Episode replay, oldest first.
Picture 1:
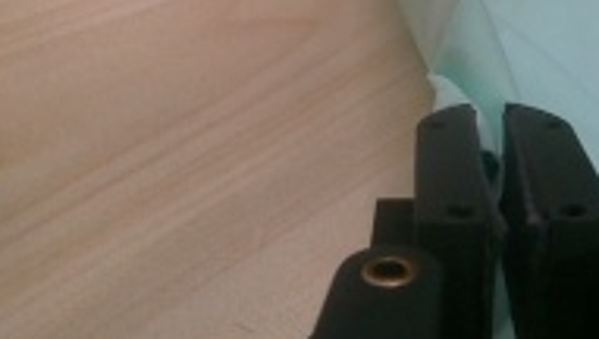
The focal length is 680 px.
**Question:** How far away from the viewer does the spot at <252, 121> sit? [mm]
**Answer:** 166 millimeters

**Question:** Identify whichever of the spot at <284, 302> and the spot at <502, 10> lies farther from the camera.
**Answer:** the spot at <502, 10>

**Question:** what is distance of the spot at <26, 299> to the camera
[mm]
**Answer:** 142 millimeters

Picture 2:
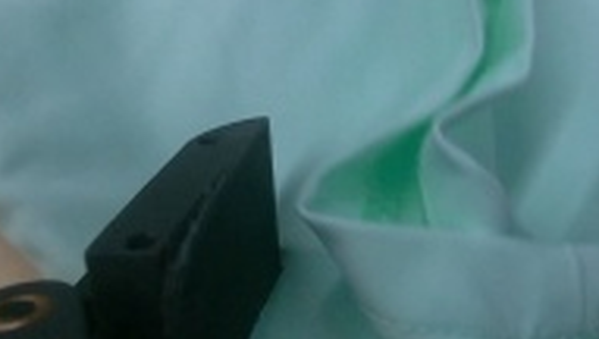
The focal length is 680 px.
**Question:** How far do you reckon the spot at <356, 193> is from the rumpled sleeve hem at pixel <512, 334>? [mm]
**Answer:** 31 millimeters

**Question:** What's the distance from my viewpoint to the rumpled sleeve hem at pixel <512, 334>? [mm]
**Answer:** 73 millimeters

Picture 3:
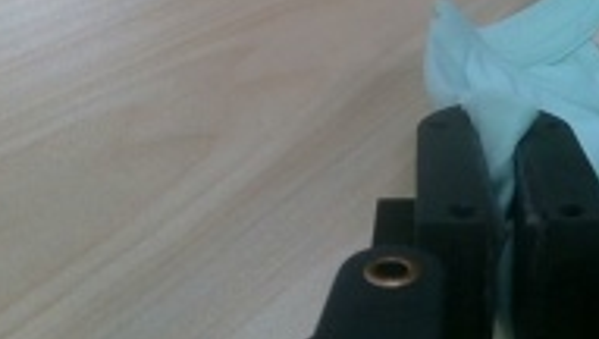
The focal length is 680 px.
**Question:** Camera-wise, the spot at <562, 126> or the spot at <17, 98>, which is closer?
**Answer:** the spot at <562, 126>

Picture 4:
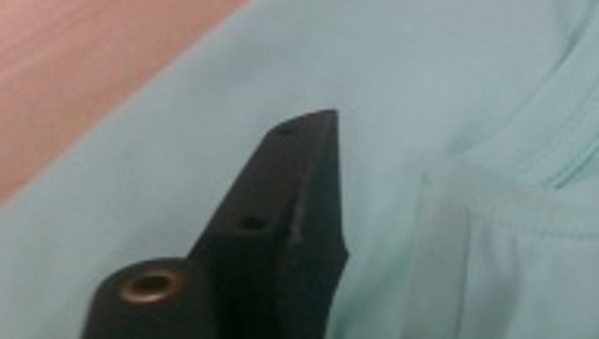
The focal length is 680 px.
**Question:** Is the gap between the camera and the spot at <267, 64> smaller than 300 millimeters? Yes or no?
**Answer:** yes

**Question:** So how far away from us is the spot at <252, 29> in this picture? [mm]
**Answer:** 179 millimeters

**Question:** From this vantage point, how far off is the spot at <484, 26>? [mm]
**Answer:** 180 millimeters

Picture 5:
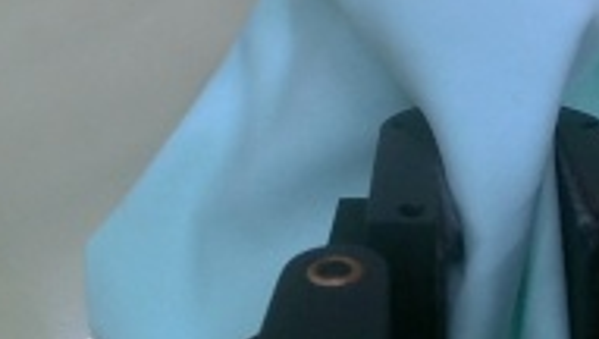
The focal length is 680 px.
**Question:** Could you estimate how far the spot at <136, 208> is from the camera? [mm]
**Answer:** 136 millimeters

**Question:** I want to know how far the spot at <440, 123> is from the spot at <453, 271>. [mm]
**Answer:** 19 millimeters

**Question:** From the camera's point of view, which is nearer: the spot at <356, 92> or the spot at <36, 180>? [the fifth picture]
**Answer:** the spot at <356, 92>

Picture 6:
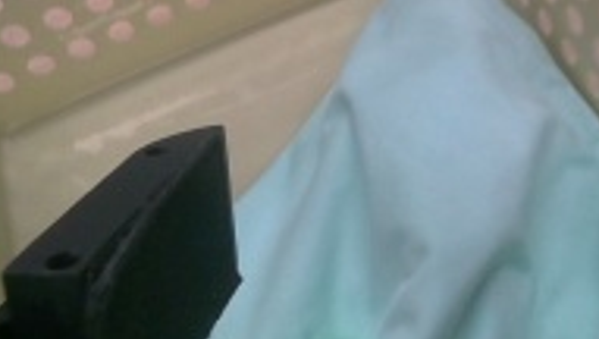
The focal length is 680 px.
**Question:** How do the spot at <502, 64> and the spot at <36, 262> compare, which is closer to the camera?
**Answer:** the spot at <36, 262>

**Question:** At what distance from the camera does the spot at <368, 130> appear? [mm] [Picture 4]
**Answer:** 163 millimeters

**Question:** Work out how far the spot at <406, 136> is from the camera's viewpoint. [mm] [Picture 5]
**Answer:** 94 millimeters

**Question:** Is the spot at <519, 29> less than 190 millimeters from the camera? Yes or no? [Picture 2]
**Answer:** yes

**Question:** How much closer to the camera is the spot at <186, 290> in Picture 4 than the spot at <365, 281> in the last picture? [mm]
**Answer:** 120 millimeters

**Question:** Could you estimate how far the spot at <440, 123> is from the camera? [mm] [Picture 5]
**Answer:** 89 millimeters

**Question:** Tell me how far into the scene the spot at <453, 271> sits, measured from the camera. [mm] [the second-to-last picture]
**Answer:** 84 millimeters

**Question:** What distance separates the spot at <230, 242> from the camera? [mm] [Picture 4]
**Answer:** 75 millimeters

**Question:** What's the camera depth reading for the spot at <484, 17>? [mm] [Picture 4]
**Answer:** 182 millimeters

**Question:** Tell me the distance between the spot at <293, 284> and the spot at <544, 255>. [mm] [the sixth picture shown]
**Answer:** 71 millimeters

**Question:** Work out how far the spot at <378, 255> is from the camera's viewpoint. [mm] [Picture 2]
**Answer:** 78 millimeters

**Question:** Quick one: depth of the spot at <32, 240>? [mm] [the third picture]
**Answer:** 173 millimeters

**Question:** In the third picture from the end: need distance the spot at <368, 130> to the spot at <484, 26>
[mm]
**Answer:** 48 millimeters

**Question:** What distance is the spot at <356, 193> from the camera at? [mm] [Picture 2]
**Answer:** 96 millimeters

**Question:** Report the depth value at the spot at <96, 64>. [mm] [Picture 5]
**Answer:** 176 millimeters

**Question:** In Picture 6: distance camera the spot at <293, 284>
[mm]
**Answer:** 195 millimeters

